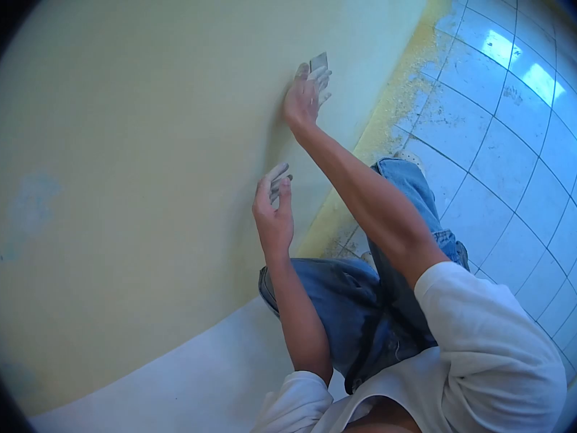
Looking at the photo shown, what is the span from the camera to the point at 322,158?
13.92 inches

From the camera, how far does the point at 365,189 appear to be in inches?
11.64

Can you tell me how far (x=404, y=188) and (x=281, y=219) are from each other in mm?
216

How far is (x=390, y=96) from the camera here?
78.6 centimetres

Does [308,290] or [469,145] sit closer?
[308,290]

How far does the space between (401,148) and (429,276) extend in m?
0.776

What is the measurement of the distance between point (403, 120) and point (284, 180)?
2.365 feet

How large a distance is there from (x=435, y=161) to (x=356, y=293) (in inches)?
25.70

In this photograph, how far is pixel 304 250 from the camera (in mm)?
1131

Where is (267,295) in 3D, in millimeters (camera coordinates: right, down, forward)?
(-46, 167, 448)

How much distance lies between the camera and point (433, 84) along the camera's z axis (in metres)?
0.671

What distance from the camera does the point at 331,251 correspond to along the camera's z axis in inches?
41.47

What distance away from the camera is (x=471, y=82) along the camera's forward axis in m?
0.563

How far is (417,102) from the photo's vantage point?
2.395 ft

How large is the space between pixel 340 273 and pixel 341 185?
23.8cm

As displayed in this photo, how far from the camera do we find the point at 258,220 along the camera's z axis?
38.4cm

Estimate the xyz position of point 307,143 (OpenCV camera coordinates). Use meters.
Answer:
(0.031, -0.125, 0.364)

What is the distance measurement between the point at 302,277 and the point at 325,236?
618 mm

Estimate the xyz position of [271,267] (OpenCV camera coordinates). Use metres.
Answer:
(-0.031, 0.090, 0.386)
